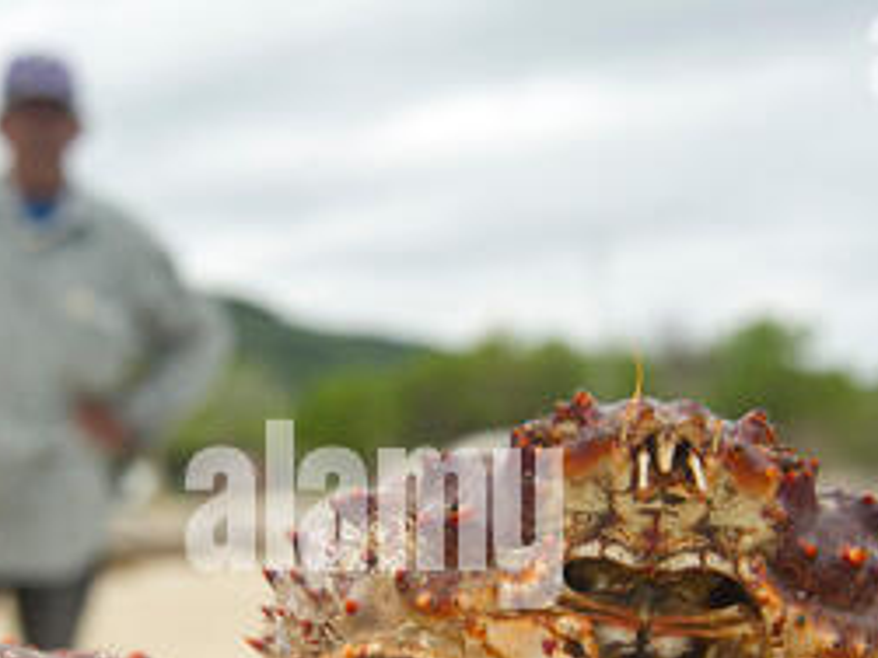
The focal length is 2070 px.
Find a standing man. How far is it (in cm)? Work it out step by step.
Location: (19, 372)
Opposite edges: (26, 638), (47, 57)
Size in pixels = √((47 − 26)² + (638 − 57)²) = 581 px
Real size ≈ 105.0 cm
Depth = focal length × real size ÷ size in pixels = 2070 × 105.0 ÷ 581 = 374.1 cm
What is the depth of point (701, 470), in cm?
155.6
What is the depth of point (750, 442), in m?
1.591
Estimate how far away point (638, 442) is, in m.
1.565
